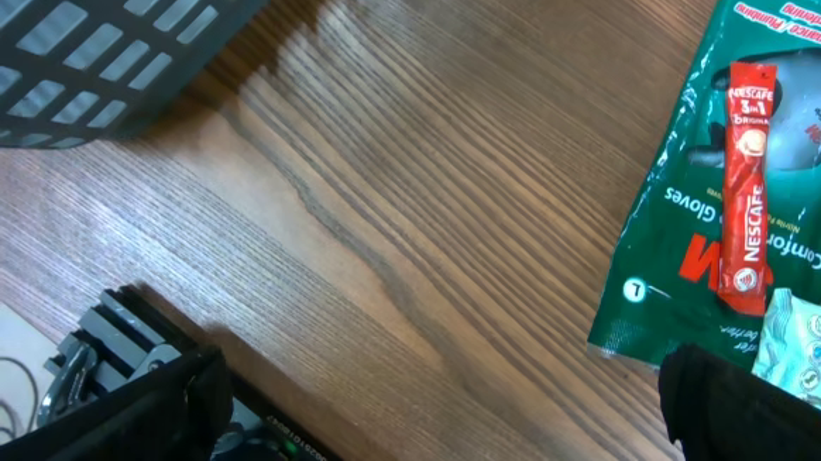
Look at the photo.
<question>Along the gripper's axis, how far is the red coffee stick at pixel 751,93 ahead of the jaws?
(1) 5.3 in
(2) 8.4 in</question>
<answer>2</answer>
<question>What is the Euclidean distance from the gripper fingertips to the packet at pixel 804,17?
(1) 13.1 in
(2) 41.6 in
(3) 23.3 in</question>
<answer>1</answer>
<question>Must the end effector translate rightward to align with the red coffee stick at pixel 751,93?
(1) Yes
(2) No</question>
<answer>1</answer>
